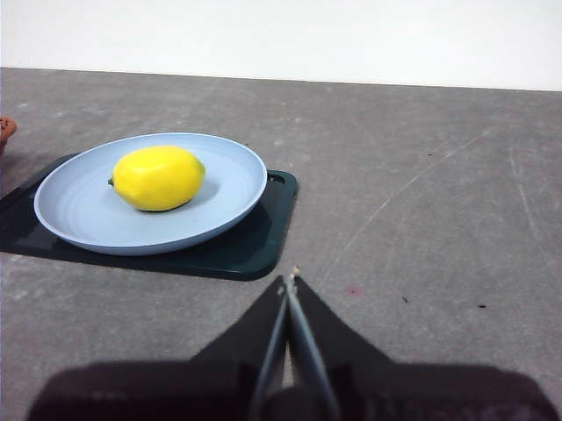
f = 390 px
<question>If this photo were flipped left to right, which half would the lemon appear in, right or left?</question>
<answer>right</answer>
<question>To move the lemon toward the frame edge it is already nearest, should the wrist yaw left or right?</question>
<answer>right</answer>
